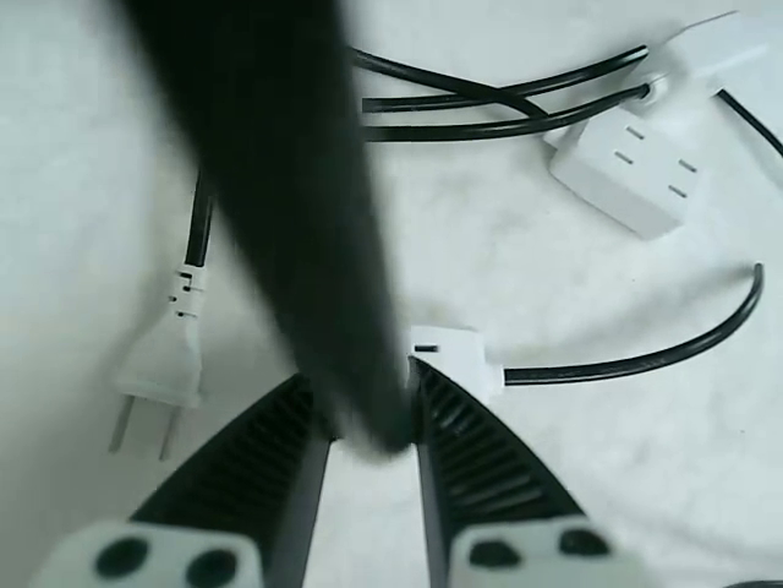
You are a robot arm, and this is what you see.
### Next: overall length of the white outlet block at (628, 170).
1.9 inches.

### Edge to edge, how wide is the white outlet block at (628, 170)?
1.3 inches.

### Measure the straight-line distance from the white outlet block at (628, 170) to the table at (74, 147).
7.2 inches.

